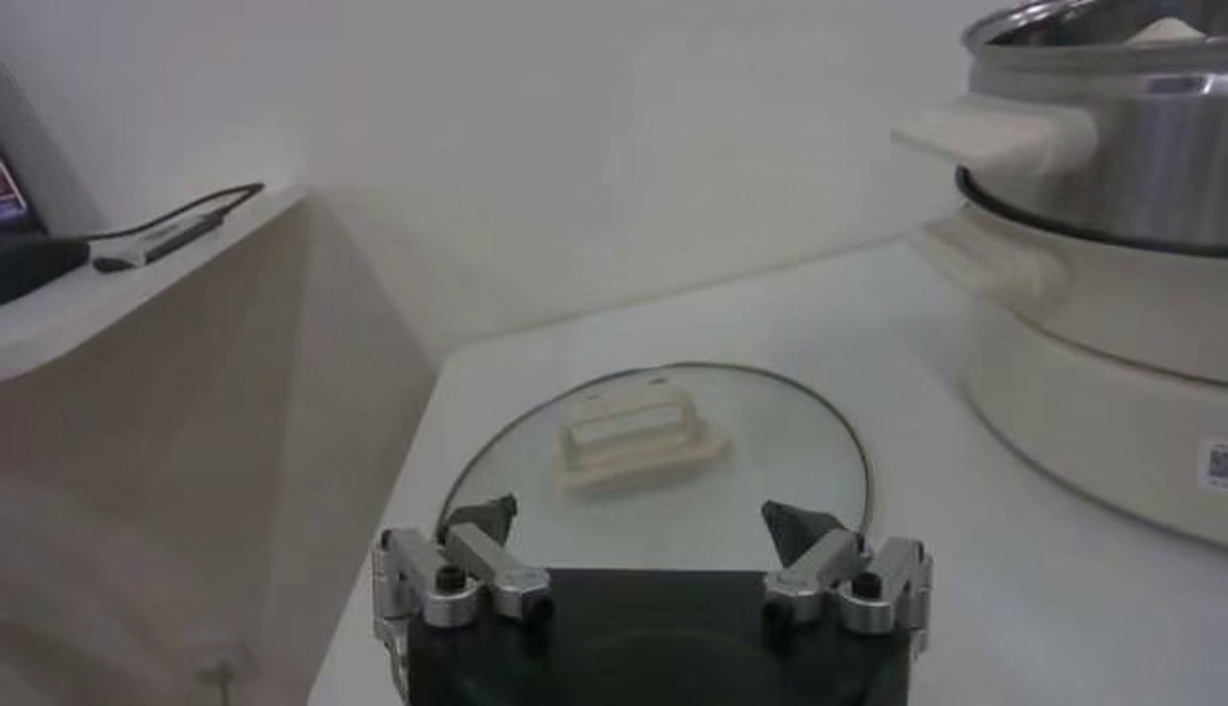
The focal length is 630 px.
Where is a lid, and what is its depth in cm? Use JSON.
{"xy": [641, 467], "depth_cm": 38.0}
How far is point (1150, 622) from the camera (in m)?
0.27
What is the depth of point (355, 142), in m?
0.57
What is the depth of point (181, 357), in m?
0.65
